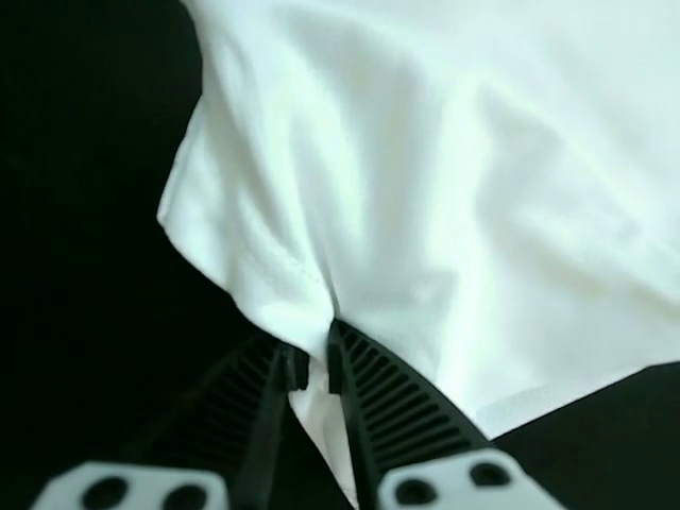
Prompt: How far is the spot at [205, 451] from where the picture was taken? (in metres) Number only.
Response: 0.082

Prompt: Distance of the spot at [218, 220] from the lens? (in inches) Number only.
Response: 4.5

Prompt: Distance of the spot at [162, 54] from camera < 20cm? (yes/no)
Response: yes

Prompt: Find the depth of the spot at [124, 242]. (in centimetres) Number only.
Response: 11.6

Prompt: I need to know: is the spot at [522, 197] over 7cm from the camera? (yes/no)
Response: yes

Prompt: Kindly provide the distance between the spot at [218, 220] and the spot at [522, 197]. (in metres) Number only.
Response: 0.073

